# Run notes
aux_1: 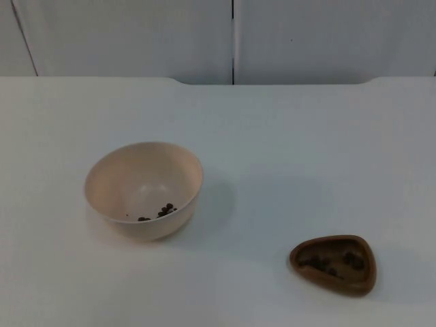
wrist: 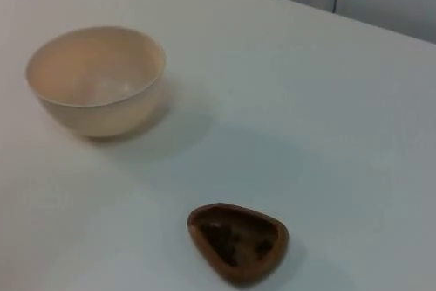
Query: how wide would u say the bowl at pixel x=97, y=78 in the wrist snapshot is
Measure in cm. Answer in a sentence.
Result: The width across the bowl at pixel x=97, y=78 in the wrist snapshot works out to 13.6 centimeters.
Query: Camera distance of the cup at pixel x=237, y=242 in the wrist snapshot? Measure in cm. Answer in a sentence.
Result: Seen from the camera, the cup at pixel x=237, y=242 in the wrist snapshot lies at a depth of 47.9 centimeters.
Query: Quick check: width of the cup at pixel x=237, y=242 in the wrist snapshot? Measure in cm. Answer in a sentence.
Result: From the image, the width of the cup at pixel x=237, y=242 in the wrist snapshot is estimated at 8.7 centimeters.
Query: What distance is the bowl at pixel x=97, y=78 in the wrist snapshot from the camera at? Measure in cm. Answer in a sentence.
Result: Measured from the camera, the bowl at pixel x=97, y=78 in the wrist snapshot is 62.6 centimeters away.
